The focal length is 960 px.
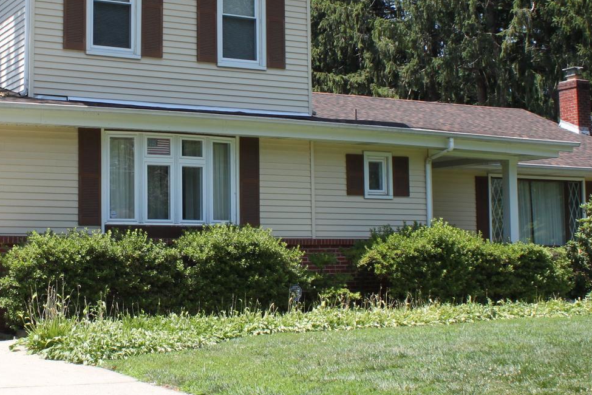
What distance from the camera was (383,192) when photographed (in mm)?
18482

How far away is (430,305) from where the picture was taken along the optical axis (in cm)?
1612

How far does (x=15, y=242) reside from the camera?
46.8 ft

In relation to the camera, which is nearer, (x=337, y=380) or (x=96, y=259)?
(x=337, y=380)

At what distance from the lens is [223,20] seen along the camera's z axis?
17.0 m

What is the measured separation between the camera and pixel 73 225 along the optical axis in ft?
48.4

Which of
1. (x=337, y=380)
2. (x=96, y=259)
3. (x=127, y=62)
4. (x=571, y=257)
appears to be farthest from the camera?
(x=571, y=257)

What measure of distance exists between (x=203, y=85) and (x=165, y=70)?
754mm

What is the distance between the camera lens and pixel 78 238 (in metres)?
13.7

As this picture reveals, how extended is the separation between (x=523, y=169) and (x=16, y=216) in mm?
12827

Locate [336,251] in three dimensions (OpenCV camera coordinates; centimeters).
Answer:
(71, 96, 1757)

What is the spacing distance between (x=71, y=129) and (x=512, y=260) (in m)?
8.16

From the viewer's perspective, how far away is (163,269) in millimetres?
14276

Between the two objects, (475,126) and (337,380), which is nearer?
(337,380)

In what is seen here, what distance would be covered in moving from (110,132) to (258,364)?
6401 millimetres

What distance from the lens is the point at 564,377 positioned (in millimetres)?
8783

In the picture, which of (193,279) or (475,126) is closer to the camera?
(193,279)

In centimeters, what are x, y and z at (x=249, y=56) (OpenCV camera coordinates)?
(-84, -255, 1724)

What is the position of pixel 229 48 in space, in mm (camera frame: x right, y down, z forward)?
(-1183, -2655, 17040)

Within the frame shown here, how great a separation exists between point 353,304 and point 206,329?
15.5ft

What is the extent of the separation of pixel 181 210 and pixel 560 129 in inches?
533

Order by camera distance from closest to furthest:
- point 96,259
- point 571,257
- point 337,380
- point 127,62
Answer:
point 337,380, point 96,259, point 127,62, point 571,257

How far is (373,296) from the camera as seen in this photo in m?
16.7
